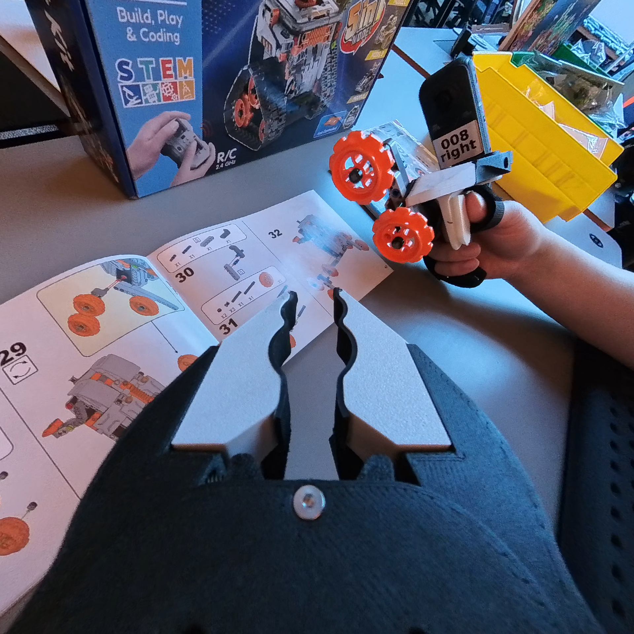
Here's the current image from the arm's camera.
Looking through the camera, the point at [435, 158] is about 43.1 centimetres away.
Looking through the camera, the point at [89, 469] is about 13.1 centimetres away.
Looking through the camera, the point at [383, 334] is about 10.0 centimetres away.
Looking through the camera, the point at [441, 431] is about 6.7 centimetres away.
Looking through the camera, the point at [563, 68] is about 55.4 centimetres away.
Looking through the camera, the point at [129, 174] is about 19.1 centimetres away.
